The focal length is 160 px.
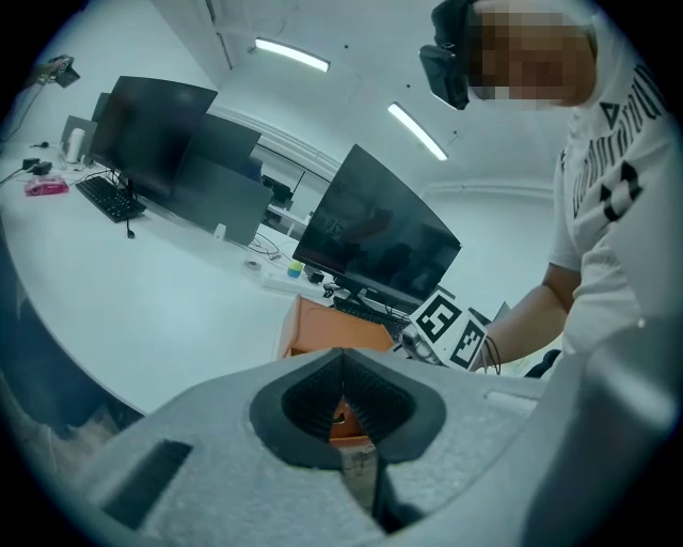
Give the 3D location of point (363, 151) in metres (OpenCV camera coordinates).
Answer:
(0.058, -0.327, 0.380)

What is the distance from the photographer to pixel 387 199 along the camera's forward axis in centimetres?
45.7

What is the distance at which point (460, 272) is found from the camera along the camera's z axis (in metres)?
2.339

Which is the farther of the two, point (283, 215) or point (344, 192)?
point (283, 215)

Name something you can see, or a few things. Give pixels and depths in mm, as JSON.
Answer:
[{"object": "container", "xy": [331, 327], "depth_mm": 316}]

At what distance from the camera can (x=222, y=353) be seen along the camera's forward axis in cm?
21.3

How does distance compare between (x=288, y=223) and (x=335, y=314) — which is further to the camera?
(x=288, y=223)

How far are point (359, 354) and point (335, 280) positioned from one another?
626 millimetres

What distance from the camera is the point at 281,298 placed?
44.1cm

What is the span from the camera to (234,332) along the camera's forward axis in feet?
0.853

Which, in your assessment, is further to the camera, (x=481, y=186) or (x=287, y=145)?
(x=287, y=145)

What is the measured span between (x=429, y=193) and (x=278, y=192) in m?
3.554

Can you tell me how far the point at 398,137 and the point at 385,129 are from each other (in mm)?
297

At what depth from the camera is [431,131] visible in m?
2.128

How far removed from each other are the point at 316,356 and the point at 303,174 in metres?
3.894

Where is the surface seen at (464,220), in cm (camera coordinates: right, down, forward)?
(230.7, -95.1, 254.1)

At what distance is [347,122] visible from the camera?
2.598 meters

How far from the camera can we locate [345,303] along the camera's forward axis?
55.2 centimetres
